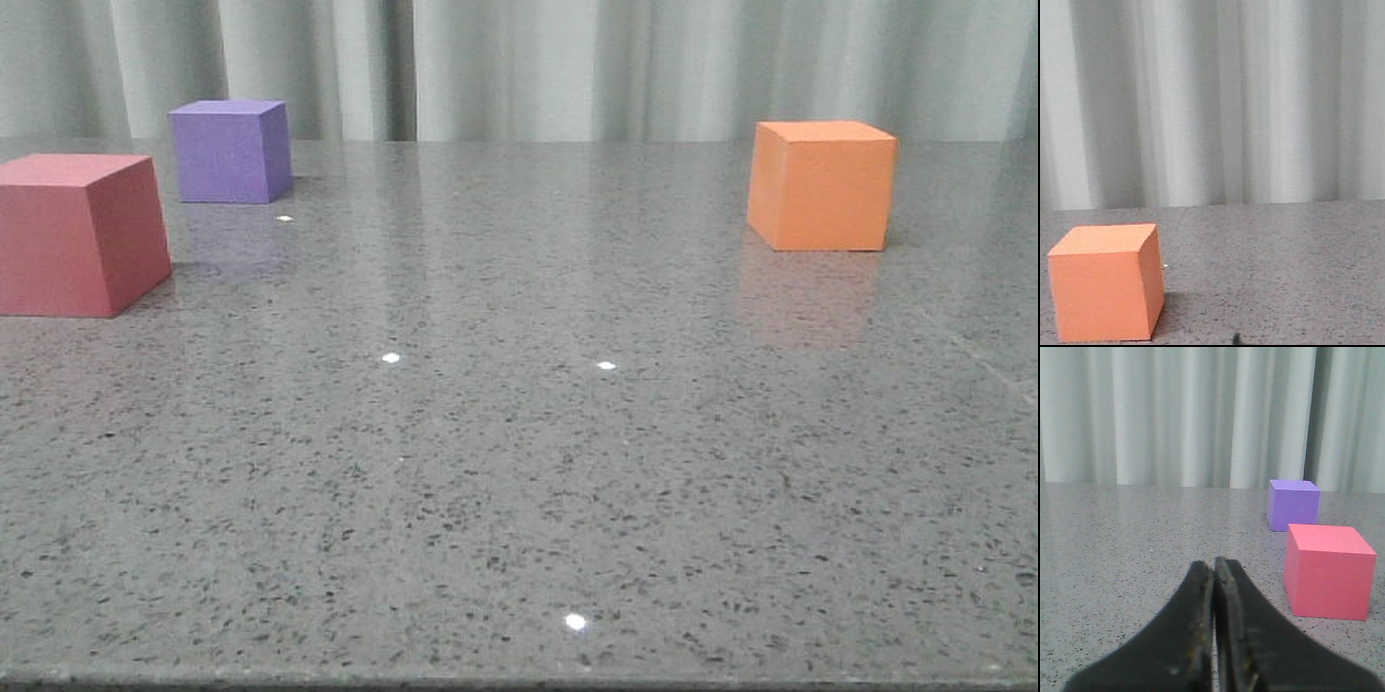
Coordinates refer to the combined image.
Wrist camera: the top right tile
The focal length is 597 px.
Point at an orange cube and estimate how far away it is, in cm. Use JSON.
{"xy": [1108, 281], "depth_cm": 38.1}
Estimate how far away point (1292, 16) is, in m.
0.65
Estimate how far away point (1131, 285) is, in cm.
38.2
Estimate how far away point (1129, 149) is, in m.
0.74
